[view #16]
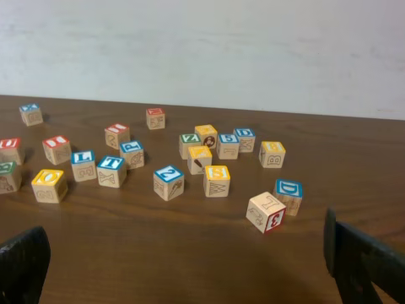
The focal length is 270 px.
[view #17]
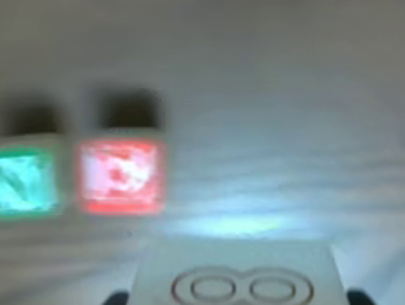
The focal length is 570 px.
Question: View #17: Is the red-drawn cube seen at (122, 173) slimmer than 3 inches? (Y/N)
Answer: Y

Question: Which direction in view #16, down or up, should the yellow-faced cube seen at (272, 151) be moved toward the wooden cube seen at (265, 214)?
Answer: Down

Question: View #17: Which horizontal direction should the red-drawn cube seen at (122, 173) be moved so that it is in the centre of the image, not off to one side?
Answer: Right

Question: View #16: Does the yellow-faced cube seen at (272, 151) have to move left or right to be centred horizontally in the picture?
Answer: Left

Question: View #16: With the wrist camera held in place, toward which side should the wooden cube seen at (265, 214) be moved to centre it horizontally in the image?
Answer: Left

